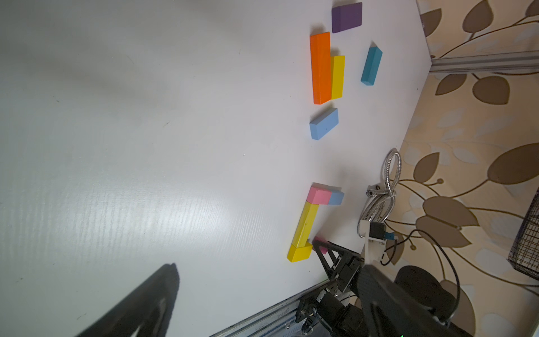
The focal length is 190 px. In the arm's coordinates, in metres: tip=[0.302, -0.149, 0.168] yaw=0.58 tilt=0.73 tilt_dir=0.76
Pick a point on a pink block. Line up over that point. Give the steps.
Pink block: at (319, 197)
Going straight down, the gripper lands at: (175, 180)
Offset right in the image: about 0.245 m
Offset up in the image: about -0.098 m
Image right, in the arm's axes = (cos(yaw), sin(yaw)) = (cos(0.58), sin(0.58)) = (0.836, 0.548)
Image up, in the arm's axes = (-sin(yaw), cos(yaw)) = (-0.548, 0.836)
Move = offset right * image right + offset up * image up = 0.245 * (0.836, 0.548) + (-0.098) * (-0.548, 0.836) = (0.259, 0.052) m
New position = tip + move = (0.302, -0.149) + (0.259, 0.052) = (0.561, -0.097) m
Distance to move = sqrt(0.259^2 + 0.052^2) = 0.264 m
Lined up before the move (within 0.02 m)? 0.264 >= 0.02, so no
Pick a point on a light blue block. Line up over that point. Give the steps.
Light blue block: at (335, 200)
Going straight down, the gripper lands at: (175, 180)
Offset right in the image: about 0.310 m
Offset up in the image: about -0.129 m
Image right, in the arm's axes = (cos(yaw), sin(yaw)) = (cos(0.58), sin(0.58)) = (0.836, 0.548)
Image up, in the arm's axes = (-sin(yaw), cos(yaw)) = (-0.548, 0.836)
Move = offset right * image right + offset up * image up = 0.310 * (0.836, 0.548) + (-0.129) * (-0.548, 0.836) = (0.330, 0.062) m
New position = tip + move = (0.302, -0.149) + (0.330, 0.062) = (0.632, -0.087) m
Distance to move = sqrt(0.330^2 + 0.062^2) = 0.336 m
Lined up before the move (within 0.02 m)? 0.336 >= 0.02, so no
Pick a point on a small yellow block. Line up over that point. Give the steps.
Small yellow block: at (298, 254)
Going straight down, the gripper lands at: (175, 180)
Offset right in the image: about 0.197 m
Offset up in the image: about -0.207 m
Image right, in the arm's axes = (cos(yaw), sin(yaw)) = (cos(0.58), sin(0.58)) = (0.836, 0.548)
Image up, in the arm's axes = (-sin(yaw), cos(yaw)) = (-0.548, 0.836)
Move = offset right * image right + offset up * image up = 0.197 * (0.836, 0.548) + (-0.207) * (-0.548, 0.836) = (0.278, -0.065) m
New position = tip + move = (0.302, -0.149) + (0.278, -0.065) = (0.580, -0.214) m
Distance to move = sqrt(0.278^2 + (-0.065)^2) = 0.285 m
Lined up before the move (within 0.02 m)? 0.285 >= 0.02, so no
